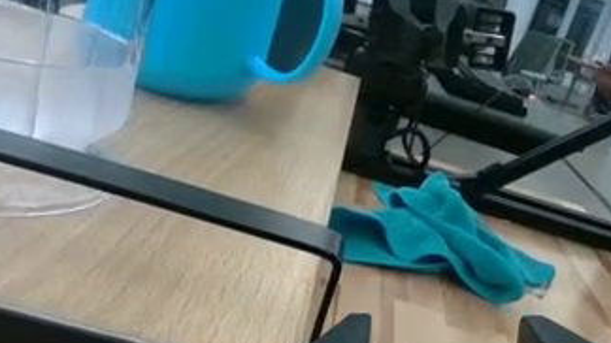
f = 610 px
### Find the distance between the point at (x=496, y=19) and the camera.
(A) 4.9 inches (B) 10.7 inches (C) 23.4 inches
(C)

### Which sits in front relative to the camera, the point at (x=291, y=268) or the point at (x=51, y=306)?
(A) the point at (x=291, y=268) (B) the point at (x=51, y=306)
(B)

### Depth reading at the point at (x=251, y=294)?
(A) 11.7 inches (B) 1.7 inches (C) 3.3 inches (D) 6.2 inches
(D)

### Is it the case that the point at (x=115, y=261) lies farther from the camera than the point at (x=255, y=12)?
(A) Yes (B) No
(B)

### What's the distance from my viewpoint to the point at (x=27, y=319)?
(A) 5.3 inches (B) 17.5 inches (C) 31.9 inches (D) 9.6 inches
(A)

